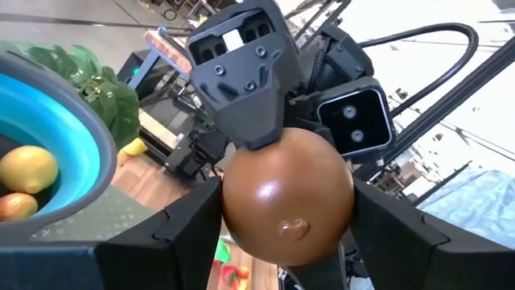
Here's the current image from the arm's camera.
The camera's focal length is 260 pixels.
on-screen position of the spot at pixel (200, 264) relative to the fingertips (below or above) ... Below.
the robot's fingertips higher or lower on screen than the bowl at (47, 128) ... Lower.
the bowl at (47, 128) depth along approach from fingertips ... 7 inches.
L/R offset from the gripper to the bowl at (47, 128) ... Left 9 inches.
